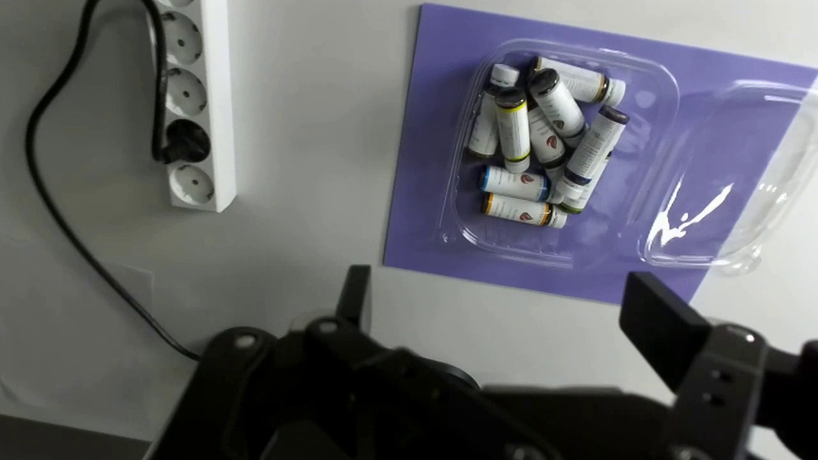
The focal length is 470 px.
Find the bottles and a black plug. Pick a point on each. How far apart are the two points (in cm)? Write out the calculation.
Bottles: pixel (514, 183), depth ~ 42.0 cm
Black plug: pixel (190, 140), depth ~ 40.3 cm
Offset in the image plane ~ 28.5 cm
Depth offset = 42.0 - 40.3 = 1.7 cm
Distance = sqrt(offset in the image plane**2 + depth offset**2) = sqrt(28.5**2 + 1.7**2) = 28.6 cm
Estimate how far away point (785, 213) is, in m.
0.44
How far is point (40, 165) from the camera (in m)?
0.48
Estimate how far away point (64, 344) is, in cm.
60.5
